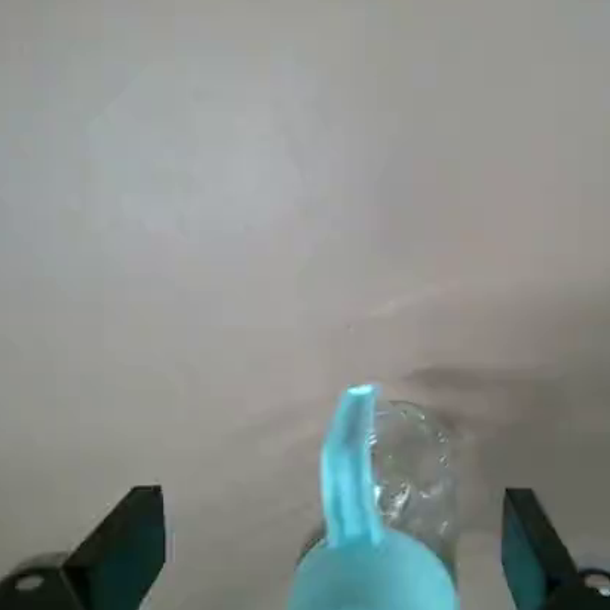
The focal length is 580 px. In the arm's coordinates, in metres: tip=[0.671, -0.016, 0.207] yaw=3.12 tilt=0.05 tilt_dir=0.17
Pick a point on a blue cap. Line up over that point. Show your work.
Blue cap: pixel (373, 594)
Spot straight below the gripper: (377, 344)
Offset right in the picture ≈ 0.008 m
Offset up in the picture ≈ -0.049 m
Picture right, in the arm's axes = (cos(yaw), sin(yaw)) = (cos(3.12), sin(3.12)) = (-1.000, 0.022)
Picture up, in the arm's axes = (-sin(yaw), cos(yaw)) = (-0.022, -1.000)
Move = offset right × picture right + offset up × picture up = 0.008 × (-1.000, 0.022) + (-0.049) × (-0.022, -1.000) = (-0.007, 0.049) m
Target = tip + move = (0.671, -0.016) + (-0.007, 0.049) = (0.664, 0.033) m
Length of the move = √((-0.007)² + 0.049²) = 0.049 m
Lined up to begin with (within 0.02 m)? 0.049 ≥ 0.02, so no
